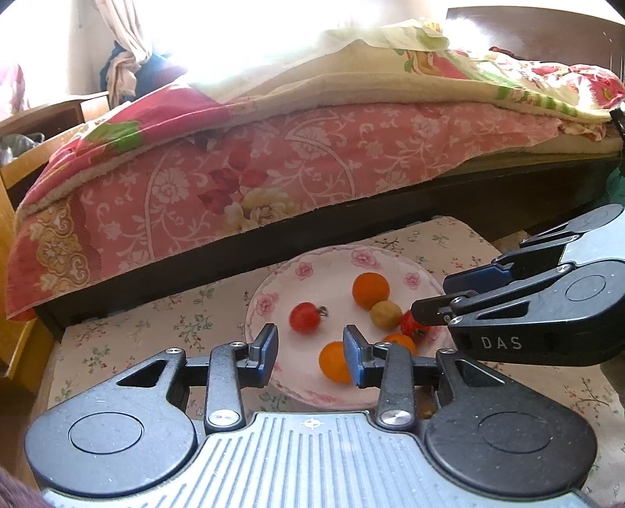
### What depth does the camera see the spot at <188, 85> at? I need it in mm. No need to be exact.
Close to 273 mm.

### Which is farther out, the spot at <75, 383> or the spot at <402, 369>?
The spot at <75, 383> is further.

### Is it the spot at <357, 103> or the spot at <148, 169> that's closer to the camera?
The spot at <148, 169> is in front.

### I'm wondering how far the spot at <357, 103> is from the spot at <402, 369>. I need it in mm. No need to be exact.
Around 339 mm, point to point.

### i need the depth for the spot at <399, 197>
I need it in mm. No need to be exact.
Close to 365 mm.

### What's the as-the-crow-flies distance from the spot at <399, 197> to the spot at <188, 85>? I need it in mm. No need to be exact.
About 301 mm, straight-line.

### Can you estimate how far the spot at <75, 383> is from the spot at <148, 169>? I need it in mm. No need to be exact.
Best guess: 259 mm.

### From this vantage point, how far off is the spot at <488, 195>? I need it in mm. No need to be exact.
Maybe 425 mm.

